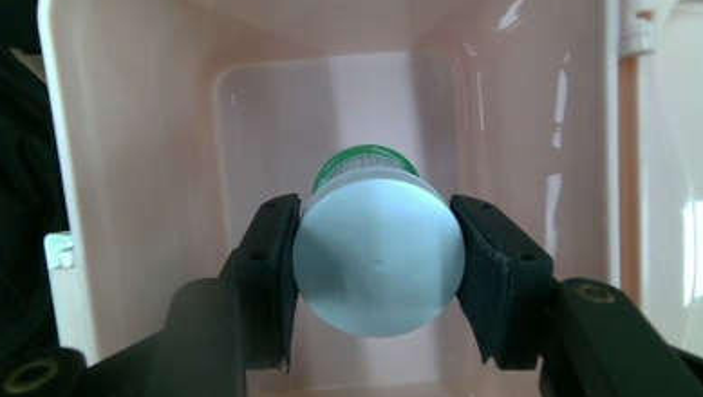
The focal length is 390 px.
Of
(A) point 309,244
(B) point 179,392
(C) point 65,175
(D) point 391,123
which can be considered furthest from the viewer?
(D) point 391,123

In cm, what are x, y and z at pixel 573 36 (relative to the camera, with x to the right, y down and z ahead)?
(7.8, -5.7, 14.0)

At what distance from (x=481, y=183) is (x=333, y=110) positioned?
0.314 feet

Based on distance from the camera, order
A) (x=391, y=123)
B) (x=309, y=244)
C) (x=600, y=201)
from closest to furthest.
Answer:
(x=309, y=244)
(x=600, y=201)
(x=391, y=123)

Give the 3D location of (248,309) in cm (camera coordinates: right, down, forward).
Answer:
(-1.9, 2.0, 7.1)

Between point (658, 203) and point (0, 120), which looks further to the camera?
point (0, 120)

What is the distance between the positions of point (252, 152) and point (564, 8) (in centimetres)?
17.1

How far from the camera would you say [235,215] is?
0.791 ft

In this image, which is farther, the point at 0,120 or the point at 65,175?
the point at 0,120

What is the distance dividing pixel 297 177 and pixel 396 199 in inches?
6.52

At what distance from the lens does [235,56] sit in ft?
0.730

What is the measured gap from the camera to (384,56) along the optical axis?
0.764 ft

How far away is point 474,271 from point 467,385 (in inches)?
8.06

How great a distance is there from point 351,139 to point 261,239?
0.165 meters

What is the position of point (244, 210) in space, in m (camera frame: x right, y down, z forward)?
(-0.066, 0.007, 0.241)

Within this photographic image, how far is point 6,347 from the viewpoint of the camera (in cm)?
27.5

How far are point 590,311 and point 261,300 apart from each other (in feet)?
0.178

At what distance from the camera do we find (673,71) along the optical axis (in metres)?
0.234

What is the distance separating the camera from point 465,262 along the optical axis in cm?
8.4

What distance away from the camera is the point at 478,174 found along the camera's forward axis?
22.8 cm

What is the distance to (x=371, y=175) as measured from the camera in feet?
0.267

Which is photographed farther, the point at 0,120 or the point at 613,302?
the point at 0,120

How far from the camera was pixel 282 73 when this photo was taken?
0.233 m
